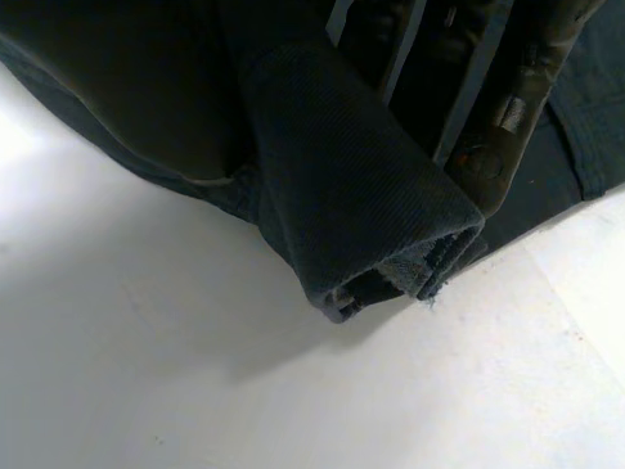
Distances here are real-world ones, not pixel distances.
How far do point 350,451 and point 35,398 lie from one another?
8.8 centimetres

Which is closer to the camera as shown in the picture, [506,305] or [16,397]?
[16,397]

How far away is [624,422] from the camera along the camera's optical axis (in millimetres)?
208

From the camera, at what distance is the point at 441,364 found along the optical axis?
0.181m

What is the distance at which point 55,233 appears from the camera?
14.4cm

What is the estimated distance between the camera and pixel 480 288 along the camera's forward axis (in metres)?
0.204

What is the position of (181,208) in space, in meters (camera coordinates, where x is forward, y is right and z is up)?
(0.160, -0.041, 0.008)

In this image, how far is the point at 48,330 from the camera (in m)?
0.135

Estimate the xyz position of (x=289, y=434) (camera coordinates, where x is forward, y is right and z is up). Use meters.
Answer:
(0.150, -0.006, -0.058)

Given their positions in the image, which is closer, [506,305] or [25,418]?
[25,418]

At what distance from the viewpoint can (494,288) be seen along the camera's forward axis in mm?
207

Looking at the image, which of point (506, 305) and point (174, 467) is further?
point (506, 305)

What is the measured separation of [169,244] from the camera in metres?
0.155

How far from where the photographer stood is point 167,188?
0.159 meters

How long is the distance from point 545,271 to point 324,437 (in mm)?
131

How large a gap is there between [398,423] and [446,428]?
0.063 ft

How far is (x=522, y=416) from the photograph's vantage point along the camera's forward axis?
0.187 meters

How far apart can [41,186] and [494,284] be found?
0.169 m

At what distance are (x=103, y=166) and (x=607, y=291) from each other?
22.6 cm

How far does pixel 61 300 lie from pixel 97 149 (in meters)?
0.048

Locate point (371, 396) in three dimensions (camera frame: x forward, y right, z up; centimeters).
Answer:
(16.5, 1.9, -5.2)
